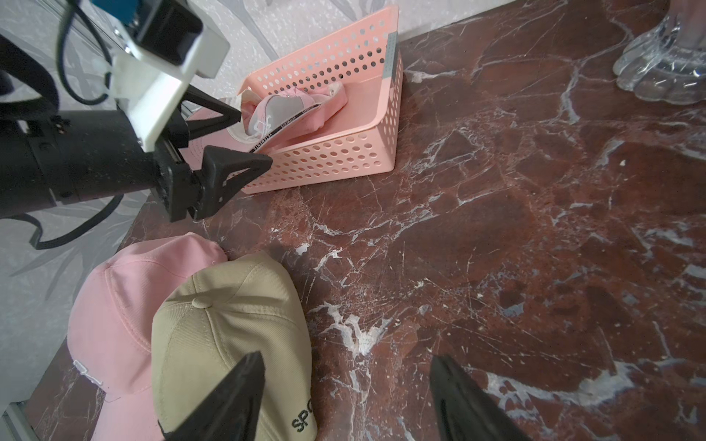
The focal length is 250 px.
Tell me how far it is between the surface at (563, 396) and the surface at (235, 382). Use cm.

21cm

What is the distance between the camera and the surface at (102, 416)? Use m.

0.32m

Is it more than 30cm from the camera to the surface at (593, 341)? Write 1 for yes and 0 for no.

0

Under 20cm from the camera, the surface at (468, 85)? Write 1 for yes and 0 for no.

0

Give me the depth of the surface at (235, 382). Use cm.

8cm

